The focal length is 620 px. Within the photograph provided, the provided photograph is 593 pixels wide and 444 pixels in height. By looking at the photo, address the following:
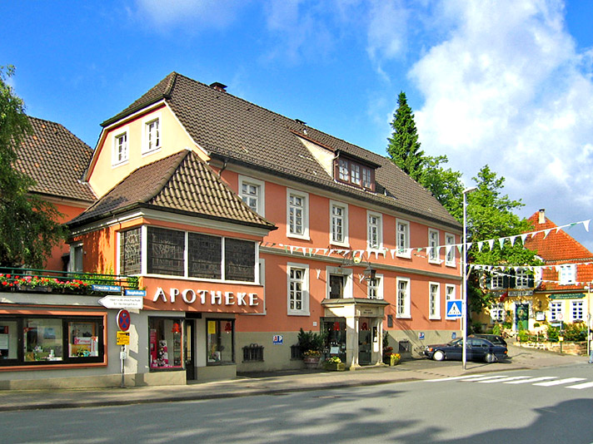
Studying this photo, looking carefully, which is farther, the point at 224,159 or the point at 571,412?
the point at 224,159

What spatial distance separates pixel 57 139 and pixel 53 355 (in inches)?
611

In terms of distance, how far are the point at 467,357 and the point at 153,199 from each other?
2068cm

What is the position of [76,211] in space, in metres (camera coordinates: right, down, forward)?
(-9.34, -0.44, 26.06)

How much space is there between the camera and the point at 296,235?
25985 millimetres

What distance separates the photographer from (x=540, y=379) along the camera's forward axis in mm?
21562

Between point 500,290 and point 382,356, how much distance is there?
79.1ft

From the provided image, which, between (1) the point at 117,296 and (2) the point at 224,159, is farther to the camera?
(2) the point at 224,159

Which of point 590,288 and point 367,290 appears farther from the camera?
point 590,288

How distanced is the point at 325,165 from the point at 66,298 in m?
16.0

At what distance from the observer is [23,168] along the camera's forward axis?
25.4 metres

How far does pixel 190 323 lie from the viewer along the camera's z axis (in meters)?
19.7

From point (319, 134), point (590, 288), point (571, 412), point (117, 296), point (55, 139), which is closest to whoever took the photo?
point (571, 412)

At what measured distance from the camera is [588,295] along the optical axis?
150 feet

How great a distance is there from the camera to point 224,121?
2639 centimetres

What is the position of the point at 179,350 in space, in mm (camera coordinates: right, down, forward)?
(-3556, 3909, 18684)

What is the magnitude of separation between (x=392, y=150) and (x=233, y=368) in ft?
114

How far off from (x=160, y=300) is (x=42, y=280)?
134 inches

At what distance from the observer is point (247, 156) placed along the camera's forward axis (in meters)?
24.5

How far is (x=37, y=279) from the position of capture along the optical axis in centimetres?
1592

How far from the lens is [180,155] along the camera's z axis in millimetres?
22259

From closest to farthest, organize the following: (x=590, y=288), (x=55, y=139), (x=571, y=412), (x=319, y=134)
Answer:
(x=571, y=412) → (x=55, y=139) → (x=319, y=134) → (x=590, y=288)

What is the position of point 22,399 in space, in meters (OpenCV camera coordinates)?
(-6.00, 3.90, 13.46)
